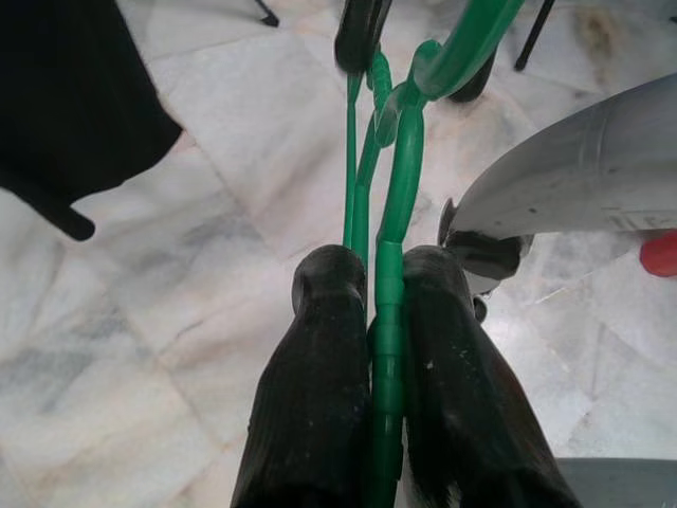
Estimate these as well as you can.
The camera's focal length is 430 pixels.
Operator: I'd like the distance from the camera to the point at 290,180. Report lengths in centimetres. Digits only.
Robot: 84.8
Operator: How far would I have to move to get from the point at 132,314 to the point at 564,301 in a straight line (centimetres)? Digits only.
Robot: 81.6
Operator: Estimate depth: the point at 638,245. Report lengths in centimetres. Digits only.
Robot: 88.0
